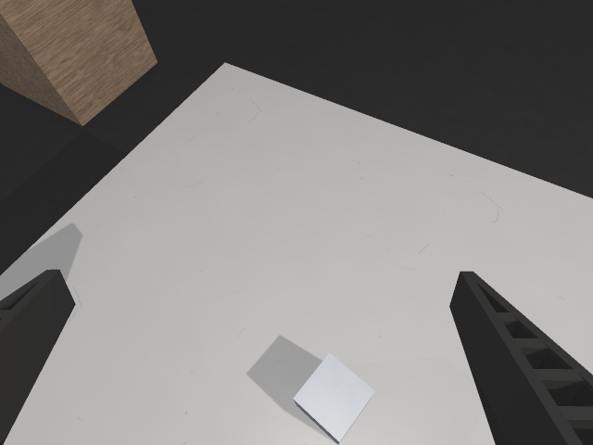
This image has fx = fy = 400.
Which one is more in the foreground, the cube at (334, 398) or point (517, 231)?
Closer: the cube at (334, 398)

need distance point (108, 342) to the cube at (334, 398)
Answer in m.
Best guess: 0.203 m.

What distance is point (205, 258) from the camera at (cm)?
About 38.1 cm.

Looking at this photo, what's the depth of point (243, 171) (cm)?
43.4 cm.

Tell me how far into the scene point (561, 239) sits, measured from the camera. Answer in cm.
That's 36.5 cm.

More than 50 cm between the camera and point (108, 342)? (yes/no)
No.

